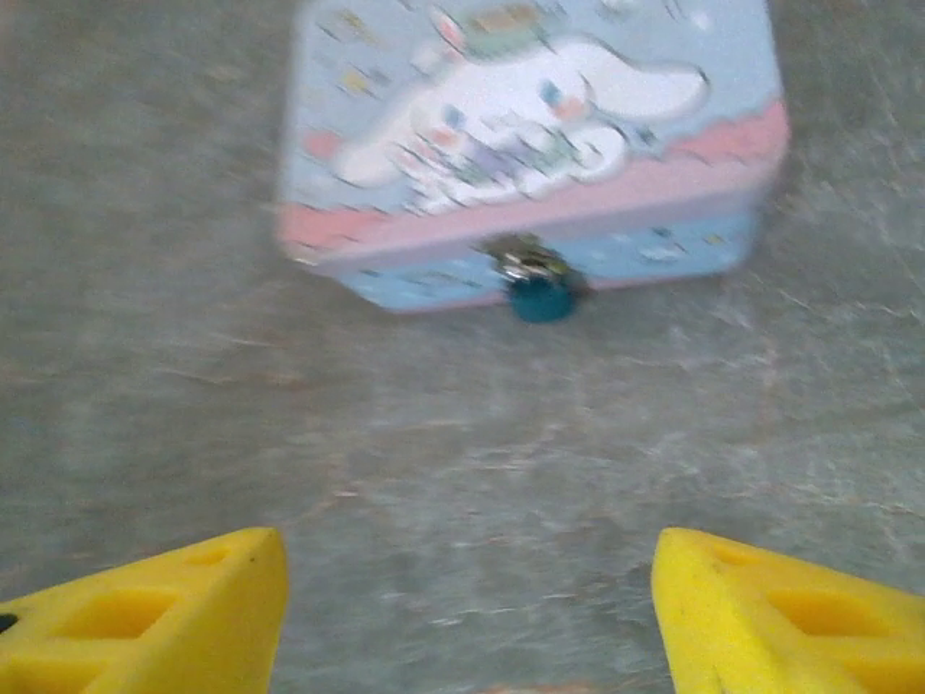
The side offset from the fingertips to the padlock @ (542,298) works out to 3 cm to the right.
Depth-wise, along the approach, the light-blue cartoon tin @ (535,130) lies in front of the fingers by 13 cm.
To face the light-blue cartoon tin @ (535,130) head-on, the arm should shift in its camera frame up.
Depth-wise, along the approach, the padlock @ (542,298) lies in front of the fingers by 14 cm.
